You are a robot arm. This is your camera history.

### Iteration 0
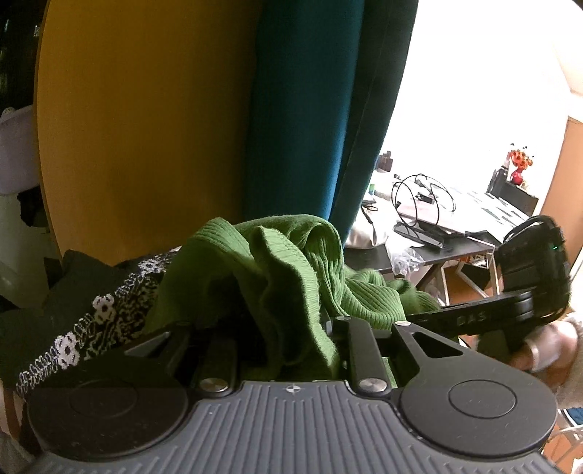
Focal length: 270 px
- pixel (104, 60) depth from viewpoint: 8 in.
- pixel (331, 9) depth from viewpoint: 8 in.

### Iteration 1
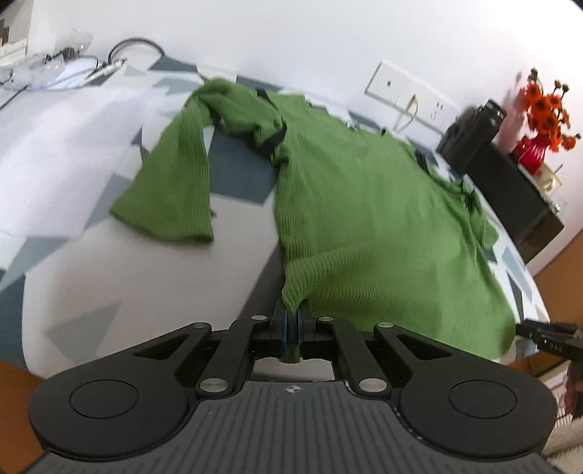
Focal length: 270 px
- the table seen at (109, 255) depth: 6 in.
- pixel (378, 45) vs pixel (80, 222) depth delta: 12 in.
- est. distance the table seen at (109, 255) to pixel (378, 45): 24 in.
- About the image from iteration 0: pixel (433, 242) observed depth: 30 in.

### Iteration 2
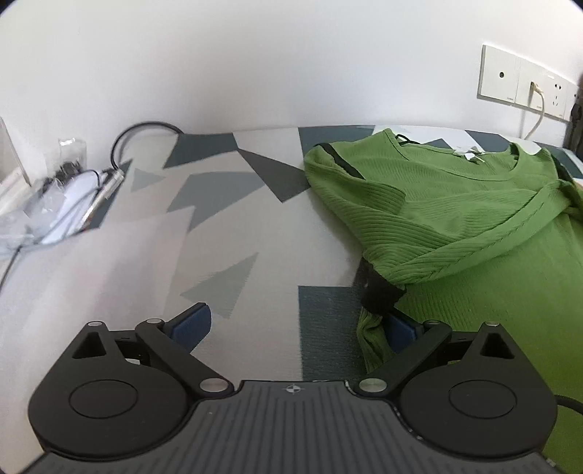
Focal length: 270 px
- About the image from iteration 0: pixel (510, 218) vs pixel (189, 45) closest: Pixel (189, 45).
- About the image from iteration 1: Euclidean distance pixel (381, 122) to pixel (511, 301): 20 in.
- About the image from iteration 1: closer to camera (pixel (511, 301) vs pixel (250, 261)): Pixel (250, 261).
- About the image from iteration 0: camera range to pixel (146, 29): 8 in.
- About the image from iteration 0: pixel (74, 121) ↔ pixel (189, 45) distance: 7 in.
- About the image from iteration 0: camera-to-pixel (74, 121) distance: 9 in.
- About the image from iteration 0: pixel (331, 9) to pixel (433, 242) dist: 28 in.
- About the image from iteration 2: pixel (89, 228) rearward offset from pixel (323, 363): 5 in.
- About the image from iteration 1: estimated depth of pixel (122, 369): 2 in.
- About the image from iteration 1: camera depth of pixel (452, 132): 24 in.
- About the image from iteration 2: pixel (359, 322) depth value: 6 in.
